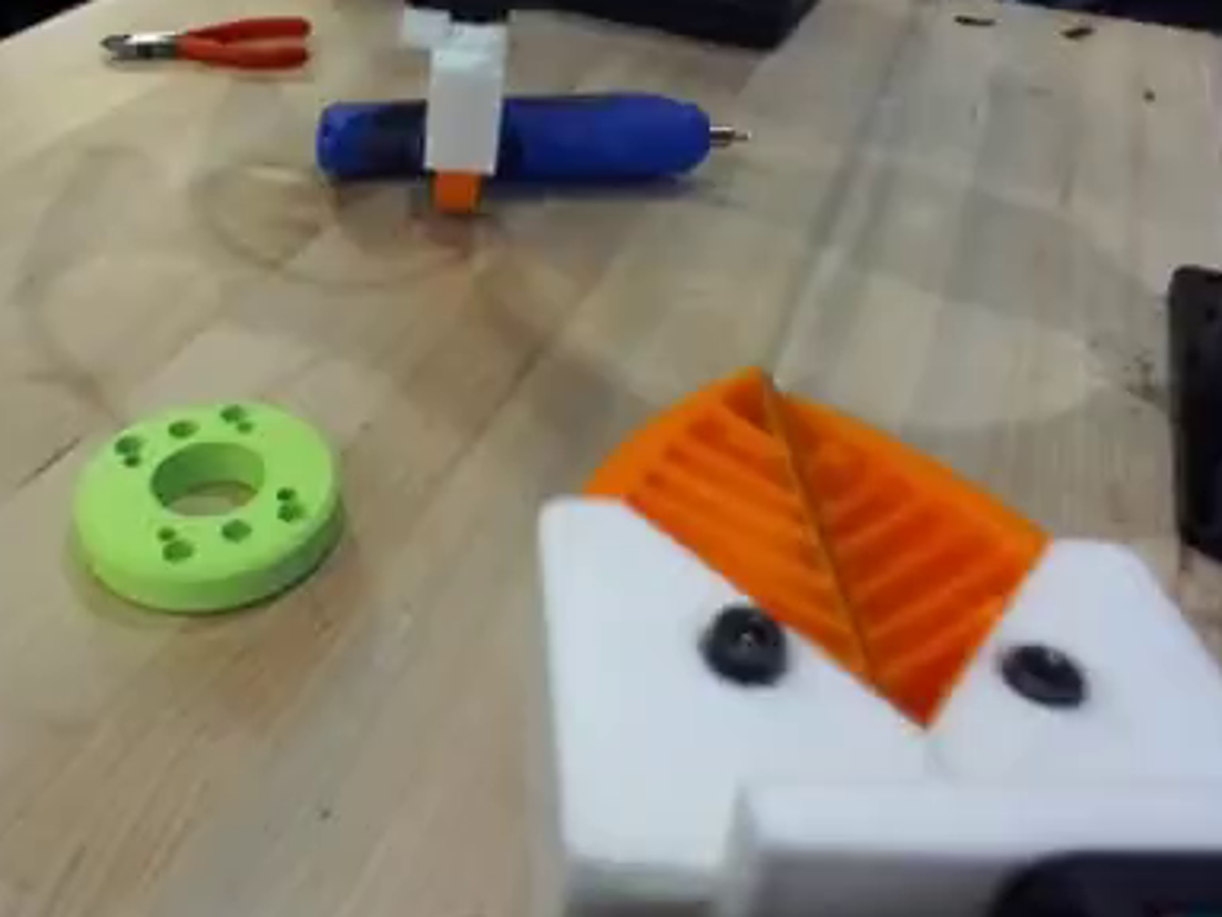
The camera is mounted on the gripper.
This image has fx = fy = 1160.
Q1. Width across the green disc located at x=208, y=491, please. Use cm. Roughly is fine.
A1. 8 cm.

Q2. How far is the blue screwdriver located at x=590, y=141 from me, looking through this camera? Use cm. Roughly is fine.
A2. 59 cm.

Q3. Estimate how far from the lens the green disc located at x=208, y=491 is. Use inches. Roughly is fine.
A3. 16 in.

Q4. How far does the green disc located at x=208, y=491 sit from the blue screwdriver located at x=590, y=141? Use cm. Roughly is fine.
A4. 28 cm.

